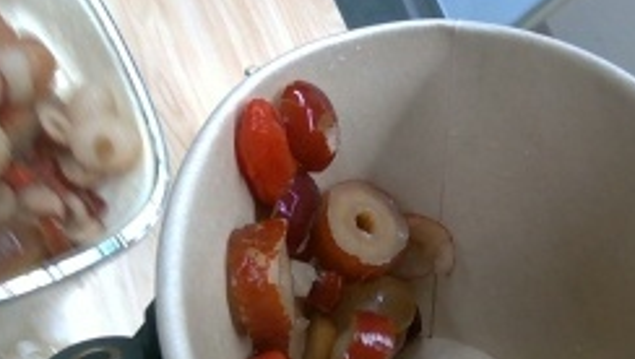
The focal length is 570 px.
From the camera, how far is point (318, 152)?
It's about 9.2 cm away.
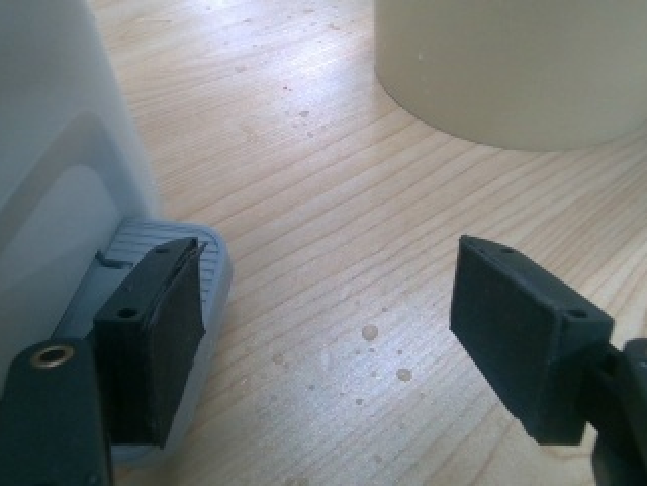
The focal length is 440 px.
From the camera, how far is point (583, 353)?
It's about 7.1 cm away.
